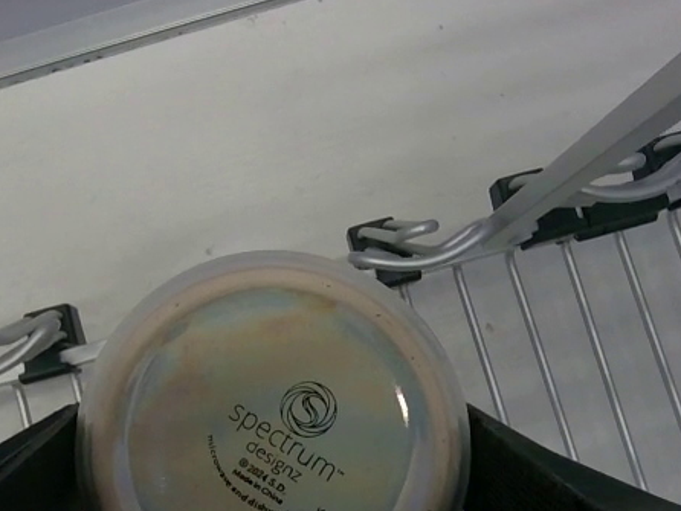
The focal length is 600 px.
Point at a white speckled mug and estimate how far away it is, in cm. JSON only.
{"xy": [275, 455], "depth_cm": 12.6}
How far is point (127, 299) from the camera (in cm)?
29.7
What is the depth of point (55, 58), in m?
0.31
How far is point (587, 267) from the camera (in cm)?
29.6
